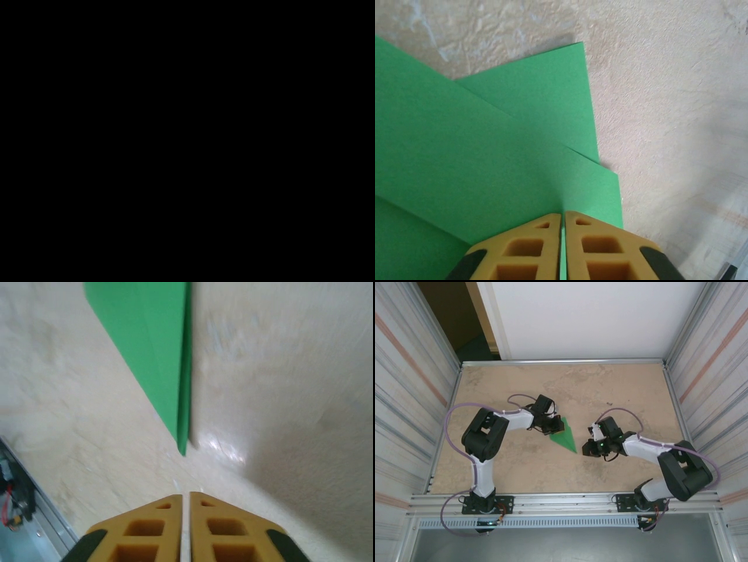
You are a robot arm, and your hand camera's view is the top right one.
Estimate how far from the lens the layered green folds at x=491, y=163 is. Round it.
7 cm.

Taking depth into account, what's the distance between the layered green folds at x=491, y=163 and pixel x=551, y=245? Round it.
3 cm.

Do you think pixel x=490, y=160 or pixel x=695, y=243 is closer to the camera?
Pixel x=490, y=160.

Which sits closer to the camera, pixel x=679, y=121 or pixel x=502, y=10, in this frame?
Pixel x=502, y=10.

Need depth of pixel x=600, y=61 from the camera. Round it.
9 cm.

What's the range from the camera to pixel x=538, y=148? Round it.
8 cm.

what depth is pixel x=551, y=245 at
Round it.
7 cm.

